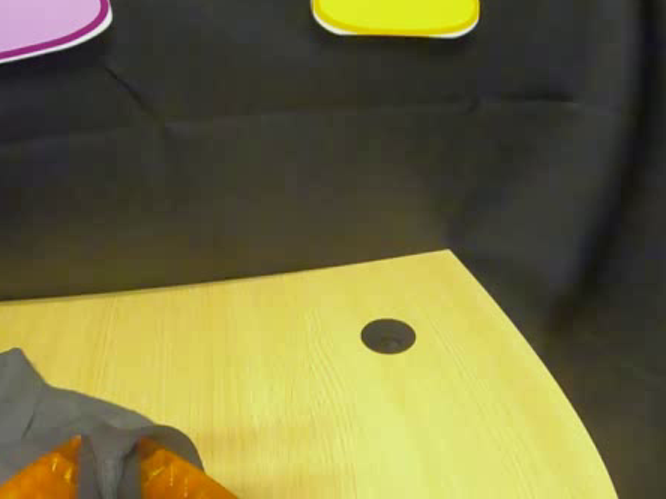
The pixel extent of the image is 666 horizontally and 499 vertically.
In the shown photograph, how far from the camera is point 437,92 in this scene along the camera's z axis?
43.8 centimetres

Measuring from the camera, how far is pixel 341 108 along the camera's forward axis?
41.9cm

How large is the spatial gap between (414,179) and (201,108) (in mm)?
239

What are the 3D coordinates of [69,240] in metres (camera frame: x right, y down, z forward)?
(-0.262, -0.010, 0.429)

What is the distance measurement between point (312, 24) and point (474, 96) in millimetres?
188

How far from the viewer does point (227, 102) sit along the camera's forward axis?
380 millimetres

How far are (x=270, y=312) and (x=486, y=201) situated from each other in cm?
29.1

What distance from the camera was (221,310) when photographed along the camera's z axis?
1.607 ft

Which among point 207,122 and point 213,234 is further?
point 213,234

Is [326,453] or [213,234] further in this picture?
[213,234]

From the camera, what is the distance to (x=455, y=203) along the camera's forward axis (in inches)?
21.51

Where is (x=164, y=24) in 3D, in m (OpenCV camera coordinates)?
(-0.111, -0.196, 0.315)

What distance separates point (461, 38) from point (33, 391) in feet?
1.764

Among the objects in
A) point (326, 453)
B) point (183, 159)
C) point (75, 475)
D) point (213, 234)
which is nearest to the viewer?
point (75, 475)

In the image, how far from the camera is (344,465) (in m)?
0.334

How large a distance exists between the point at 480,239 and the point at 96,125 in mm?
460

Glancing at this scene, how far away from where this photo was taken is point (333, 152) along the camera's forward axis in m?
0.450

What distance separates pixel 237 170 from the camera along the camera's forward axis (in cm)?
43.0

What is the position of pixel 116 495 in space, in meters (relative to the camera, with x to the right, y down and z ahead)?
(-0.044, 0.069, 0.094)

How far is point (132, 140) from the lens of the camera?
373 mm

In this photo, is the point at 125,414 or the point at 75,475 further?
the point at 125,414

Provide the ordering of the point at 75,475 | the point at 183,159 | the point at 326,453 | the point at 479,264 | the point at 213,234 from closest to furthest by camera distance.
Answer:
the point at 75,475
the point at 326,453
the point at 183,159
the point at 213,234
the point at 479,264

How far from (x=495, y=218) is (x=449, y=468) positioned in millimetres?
339
